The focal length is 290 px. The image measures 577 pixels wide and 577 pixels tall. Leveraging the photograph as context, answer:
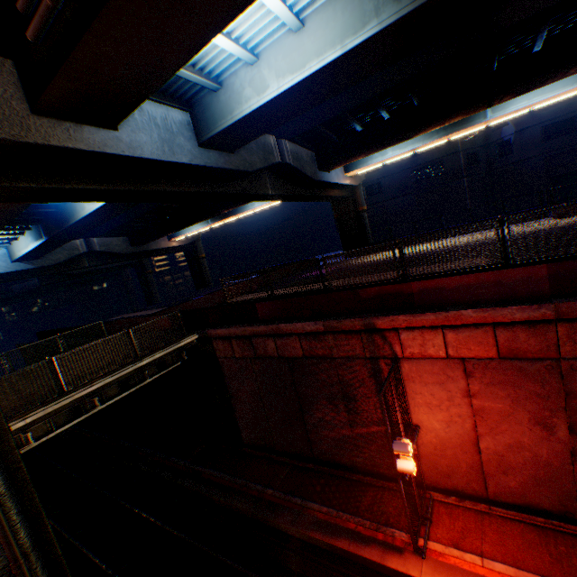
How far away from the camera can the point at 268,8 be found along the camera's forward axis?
25.7 ft

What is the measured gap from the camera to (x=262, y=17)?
8.26 m

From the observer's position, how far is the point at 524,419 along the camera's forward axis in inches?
303

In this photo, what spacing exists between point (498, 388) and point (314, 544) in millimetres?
7578

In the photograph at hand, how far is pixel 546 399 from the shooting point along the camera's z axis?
7316 millimetres

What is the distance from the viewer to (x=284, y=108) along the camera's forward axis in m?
10.5

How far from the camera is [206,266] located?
1795 inches

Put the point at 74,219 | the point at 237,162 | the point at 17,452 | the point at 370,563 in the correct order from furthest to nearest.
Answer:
1. the point at 74,219
2. the point at 237,162
3. the point at 370,563
4. the point at 17,452

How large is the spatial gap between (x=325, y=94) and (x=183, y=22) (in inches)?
226

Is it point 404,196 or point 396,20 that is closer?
point 396,20

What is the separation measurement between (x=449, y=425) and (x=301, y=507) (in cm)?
595

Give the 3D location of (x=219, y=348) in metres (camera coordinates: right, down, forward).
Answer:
(-3.20, 2.78, 13.40)

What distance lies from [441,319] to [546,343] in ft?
7.61

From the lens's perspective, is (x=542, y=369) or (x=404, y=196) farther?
(x=404, y=196)

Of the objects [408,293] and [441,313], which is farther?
[408,293]

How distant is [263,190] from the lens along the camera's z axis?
17469mm

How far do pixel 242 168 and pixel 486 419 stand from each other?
13.5 meters

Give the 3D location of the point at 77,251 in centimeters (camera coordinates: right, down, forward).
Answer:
(-2236, -397, 3064)

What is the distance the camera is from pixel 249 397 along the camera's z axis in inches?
521

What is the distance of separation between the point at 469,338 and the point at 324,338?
441cm

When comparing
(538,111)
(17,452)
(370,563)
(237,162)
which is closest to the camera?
(17,452)

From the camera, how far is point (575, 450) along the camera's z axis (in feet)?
23.9

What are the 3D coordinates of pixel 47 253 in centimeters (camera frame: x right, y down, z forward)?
(-2220, -320, 2656)
